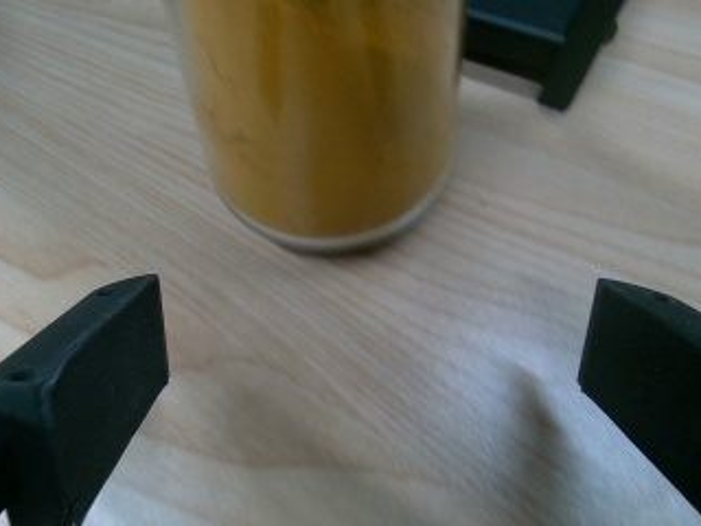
Operator: Depth-wise, point (x=677, y=294) or the jar at (x=327, y=112): which comes first?
Robot: jar at (x=327, y=112)
Operator: How far back from the lens is point (x=161, y=270) (mm)? Digits only.
Robot: 122
Operator: Does point (x=550, y=141) or point (x=257, y=338) sit farther from the camera?
Robot: point (x=550, y=141)
Operator: Nearer to camera: point (x=465, y=143), or point (x=529, y=435)?
Robot: point (x=529, y=435)
Operator: Guess how far point (x=187, y=391) is from the lens. [mm] Digits only.
Robot: 107
